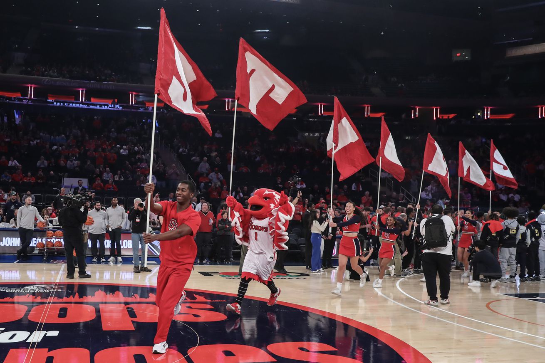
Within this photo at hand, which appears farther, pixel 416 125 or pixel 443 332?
pixel 416 125

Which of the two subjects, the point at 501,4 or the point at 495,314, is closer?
the point at 495,314

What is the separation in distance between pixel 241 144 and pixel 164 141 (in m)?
4.52

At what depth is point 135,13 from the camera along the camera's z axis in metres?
32.2

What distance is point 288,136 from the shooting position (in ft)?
104

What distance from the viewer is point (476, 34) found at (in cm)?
3341

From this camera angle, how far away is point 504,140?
32.3 m

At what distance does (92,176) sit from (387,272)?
13.8 metres

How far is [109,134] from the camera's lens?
27250mm

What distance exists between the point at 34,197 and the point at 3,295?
11.3 metres

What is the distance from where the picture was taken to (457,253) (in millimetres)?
14617

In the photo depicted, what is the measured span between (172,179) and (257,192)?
15.8 metres

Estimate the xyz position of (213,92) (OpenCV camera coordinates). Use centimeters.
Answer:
(-95, -143, 793)

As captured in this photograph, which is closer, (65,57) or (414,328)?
(414,328)

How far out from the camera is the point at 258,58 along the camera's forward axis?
8914mm

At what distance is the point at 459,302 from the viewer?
32.6 ft

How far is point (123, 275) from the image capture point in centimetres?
1158

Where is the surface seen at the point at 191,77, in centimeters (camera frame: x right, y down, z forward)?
(-125, -159, 758)

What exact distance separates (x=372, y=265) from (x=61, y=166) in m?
14.5

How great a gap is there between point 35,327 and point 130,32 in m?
30.8

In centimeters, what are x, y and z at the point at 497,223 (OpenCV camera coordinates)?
(580, 108, 1273)

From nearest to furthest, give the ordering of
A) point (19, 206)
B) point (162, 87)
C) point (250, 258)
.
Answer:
point (162, 87) → point (250, 258) → point (19, 206)

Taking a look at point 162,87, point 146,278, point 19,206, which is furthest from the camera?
point 19,206
